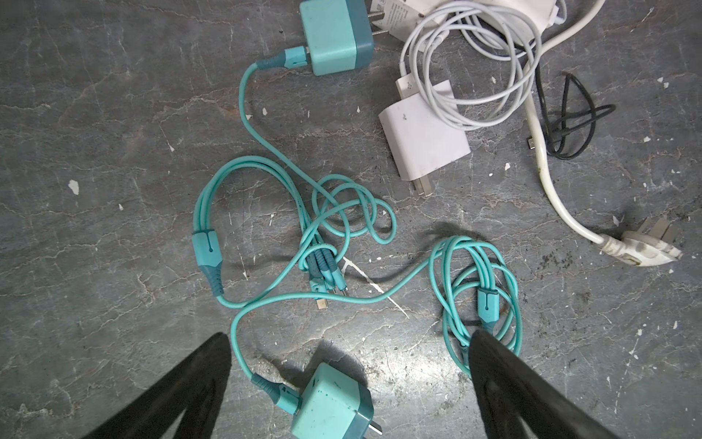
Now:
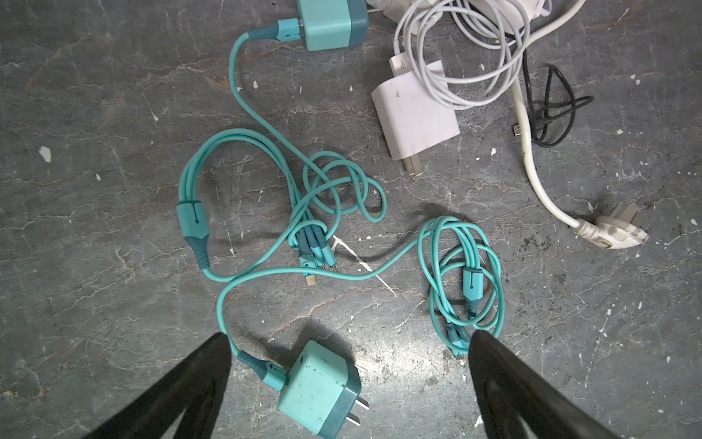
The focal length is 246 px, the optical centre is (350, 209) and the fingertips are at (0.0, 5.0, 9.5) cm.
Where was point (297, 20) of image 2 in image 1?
[303, 48]
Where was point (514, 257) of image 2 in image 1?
[533, 275]
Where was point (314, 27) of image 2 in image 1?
[320, 54]
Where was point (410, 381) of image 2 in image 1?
[424, 404]
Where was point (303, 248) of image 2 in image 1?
[313, 271]
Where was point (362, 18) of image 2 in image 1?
[368, 41]
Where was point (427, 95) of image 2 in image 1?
[435, 117]
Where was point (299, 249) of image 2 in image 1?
[310, 272]
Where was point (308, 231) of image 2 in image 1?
[318, 255]
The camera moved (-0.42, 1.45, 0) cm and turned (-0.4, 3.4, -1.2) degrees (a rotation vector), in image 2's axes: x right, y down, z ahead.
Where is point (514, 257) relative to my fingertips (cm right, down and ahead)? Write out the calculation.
In image 1: (533, 275)
Lens distortion: small
Without the rotation = (533, 275) rotated by (0.4, -3.4, 1.2) degrees = (510, 274)
Disparity in y = 274 - 257 = 17 px
Pixels from centre = 274 - 209 = 65 px
Depth = (focal length * move down - pixels from centre * move ahead) / disparity = (246 * 1.45 - 65 * 0) / 17 = (356.7 - 0) / 17 = 356.7 / 17 = 21.0 cm
Right of the camera ≈ 14.0 cm
Down from the camera ≈ 3.8 cm
From the fingertips = (right, down, depth) - fingertips = (14.0, 3.8, 21.0) - (0.0, 5.0, 9.5) = (14.0, -1.2, 11.5) cm
Between the fingers? no
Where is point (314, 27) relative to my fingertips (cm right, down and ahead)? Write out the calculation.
In image 1: (320, 54)
Lens distortion: small
Without the rotation = (320, 54) rotated by (0.4, -3.4, 1.2) degrees = (308, 49)
Disparity in y = 49 - 27 = 22 px
Pixels from centre = 49 - 209 = -160 px
Depth = (focal length * move down - pixels from centre * move ahead) / disparity = (246 * 1.45 - (-160) * 0) / 22 = (356.7 - 0) / 22 = 356.7 / 22 = 16.2 cm
Right of the camera ≈ -2.4 cm
Down from the camera ≈ -11.2 cm
From the fingertips = (right, down, depth) - fingertips = (-2.4, -11.2, 16.2) - (0.0, 5.0, 9.5) = (-2.4, -16.2, 6.7) cm
Between the fingers? no
